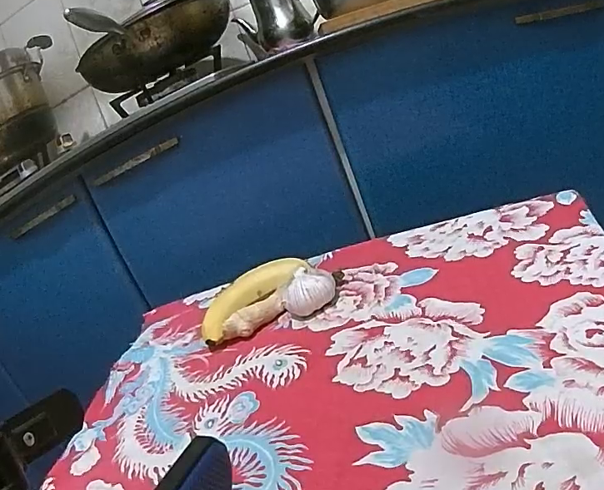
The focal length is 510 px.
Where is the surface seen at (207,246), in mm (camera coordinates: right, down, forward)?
(-146, 1, 784)

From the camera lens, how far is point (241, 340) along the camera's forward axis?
516 mm

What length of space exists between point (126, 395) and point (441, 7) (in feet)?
2.045

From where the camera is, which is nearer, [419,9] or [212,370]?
[212,370]

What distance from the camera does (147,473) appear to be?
382 mm

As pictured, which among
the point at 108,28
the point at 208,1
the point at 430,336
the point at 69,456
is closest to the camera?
the point at 430,336

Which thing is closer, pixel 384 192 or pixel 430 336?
pixel 430 336

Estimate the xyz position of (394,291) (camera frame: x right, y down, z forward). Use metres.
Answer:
(0.087, 0.044, 0.475)

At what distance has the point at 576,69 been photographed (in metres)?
0.653

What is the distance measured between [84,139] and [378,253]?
0.987 m

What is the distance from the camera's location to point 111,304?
82.3cm

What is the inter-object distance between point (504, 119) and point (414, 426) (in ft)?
1.760

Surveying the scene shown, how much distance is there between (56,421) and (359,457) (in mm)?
196

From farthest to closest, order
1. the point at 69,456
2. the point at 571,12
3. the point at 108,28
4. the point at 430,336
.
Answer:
the point at 108,28, the point at 571,12, the point at 69,456, the point at 430,336

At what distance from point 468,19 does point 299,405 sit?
1.830 feet

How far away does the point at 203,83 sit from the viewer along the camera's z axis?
0.690m

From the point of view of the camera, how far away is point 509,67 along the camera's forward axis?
66.2cm

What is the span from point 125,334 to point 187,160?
0.322 meters

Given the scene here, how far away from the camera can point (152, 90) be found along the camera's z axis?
0.936 m

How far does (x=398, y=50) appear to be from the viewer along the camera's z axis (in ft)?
2.180

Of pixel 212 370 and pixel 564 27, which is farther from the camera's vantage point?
pixel 564 27

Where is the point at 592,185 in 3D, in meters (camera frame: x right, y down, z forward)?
(0.456, -0.105, 0.721)

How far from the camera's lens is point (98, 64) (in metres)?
0.824
